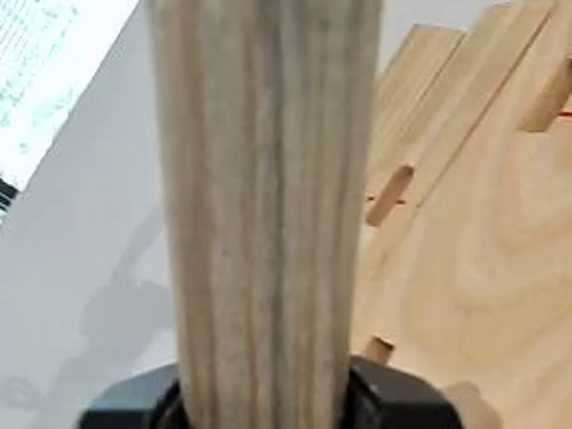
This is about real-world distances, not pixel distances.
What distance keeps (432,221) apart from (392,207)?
0.025 meters

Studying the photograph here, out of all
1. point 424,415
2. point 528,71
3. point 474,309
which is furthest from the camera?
point 528,71

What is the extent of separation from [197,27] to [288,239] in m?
0.026

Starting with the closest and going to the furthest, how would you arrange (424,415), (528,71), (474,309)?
1. (424,415)
2. (474,309)
3. (528,71)

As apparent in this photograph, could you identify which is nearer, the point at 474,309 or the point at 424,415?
the point at 424,415

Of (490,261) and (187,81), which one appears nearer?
(187,81)

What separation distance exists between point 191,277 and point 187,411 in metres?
0.020

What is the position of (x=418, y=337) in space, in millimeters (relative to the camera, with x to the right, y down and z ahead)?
(48, 45, 219)

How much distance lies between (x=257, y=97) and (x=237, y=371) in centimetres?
3.5

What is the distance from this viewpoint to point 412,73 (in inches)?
12.25

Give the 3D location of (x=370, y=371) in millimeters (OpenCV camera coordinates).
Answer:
(12, 23, 86)

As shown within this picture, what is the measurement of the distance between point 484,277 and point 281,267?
0.159m

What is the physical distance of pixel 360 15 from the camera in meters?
0.073

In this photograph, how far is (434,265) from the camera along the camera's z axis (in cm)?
23.5

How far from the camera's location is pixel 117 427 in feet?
0.232

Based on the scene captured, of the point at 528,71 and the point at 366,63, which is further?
the point at 528,71

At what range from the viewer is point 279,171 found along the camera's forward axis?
75 mm

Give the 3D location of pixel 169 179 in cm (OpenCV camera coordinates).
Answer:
(-1.4, -0.4, 7.7)

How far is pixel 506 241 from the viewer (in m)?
0.223

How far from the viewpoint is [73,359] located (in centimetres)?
38.4

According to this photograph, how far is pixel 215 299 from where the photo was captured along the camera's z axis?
78 millimetres

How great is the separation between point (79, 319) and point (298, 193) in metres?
0.367

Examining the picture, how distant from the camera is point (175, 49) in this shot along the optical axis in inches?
2.89
